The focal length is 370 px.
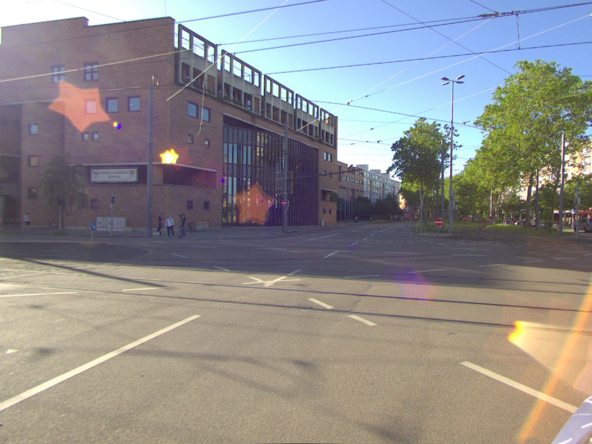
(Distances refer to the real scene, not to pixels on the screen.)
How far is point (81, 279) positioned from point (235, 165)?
3629cm

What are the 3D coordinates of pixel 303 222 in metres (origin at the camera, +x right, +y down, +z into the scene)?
(1.16, 0.03, 52.70)

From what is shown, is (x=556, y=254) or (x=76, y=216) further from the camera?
(x=76, y=216)

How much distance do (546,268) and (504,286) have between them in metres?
3.92

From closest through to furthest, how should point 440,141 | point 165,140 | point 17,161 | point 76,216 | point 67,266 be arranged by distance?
point 67,266 < point 165,140 < point 76,216 < point 440,141 < point 17,161

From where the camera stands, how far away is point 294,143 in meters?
49.9

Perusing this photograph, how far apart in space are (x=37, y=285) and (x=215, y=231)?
91.6 ft

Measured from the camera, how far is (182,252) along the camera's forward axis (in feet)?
46.1

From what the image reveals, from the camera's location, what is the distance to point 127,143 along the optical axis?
120 feet

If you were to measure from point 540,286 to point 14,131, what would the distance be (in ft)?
186

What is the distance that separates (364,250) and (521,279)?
741 cm

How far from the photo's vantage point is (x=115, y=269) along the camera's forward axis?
1000cm

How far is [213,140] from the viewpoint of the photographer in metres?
41.0

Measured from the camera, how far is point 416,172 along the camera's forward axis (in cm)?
5256

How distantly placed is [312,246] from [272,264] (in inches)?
286

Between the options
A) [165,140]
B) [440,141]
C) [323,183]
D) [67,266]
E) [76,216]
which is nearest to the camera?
[67,266]

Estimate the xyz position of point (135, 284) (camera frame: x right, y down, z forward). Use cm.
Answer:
(-341, 128, 790)

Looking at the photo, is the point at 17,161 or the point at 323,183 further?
the point at 323,183

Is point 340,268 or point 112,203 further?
point 112,203

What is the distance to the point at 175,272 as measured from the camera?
9447 mm

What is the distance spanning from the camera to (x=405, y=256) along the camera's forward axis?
1392 centimetres

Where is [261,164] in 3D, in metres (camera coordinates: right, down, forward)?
(-4.32, -6.88, 45.55)

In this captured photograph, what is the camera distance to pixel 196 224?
37349 millimetres
